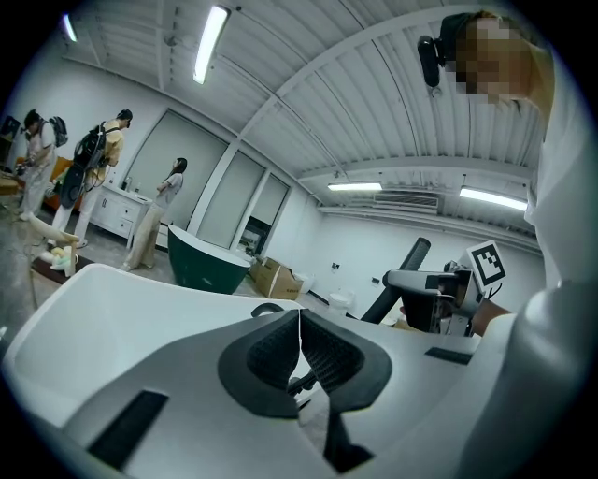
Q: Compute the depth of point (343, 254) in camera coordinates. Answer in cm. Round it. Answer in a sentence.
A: Point (343, 254) is at a depth of 379 centimeters.
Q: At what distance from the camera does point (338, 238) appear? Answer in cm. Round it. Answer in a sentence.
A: The distance from the camera to point (338, 238) is 404 centimeters.
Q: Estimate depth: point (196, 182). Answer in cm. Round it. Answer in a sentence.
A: From the viewpoint of this photo, point (196, 182) is 241 centimeters away.
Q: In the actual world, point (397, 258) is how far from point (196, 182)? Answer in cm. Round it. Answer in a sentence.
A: The estimated distance from point (196, 182) to point (397, 258) is 466 centimeters.
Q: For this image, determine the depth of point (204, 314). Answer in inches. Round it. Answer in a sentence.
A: Along the camera's viewing axis, point (204, 314) is 23 inches out.
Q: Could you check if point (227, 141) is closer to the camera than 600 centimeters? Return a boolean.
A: true
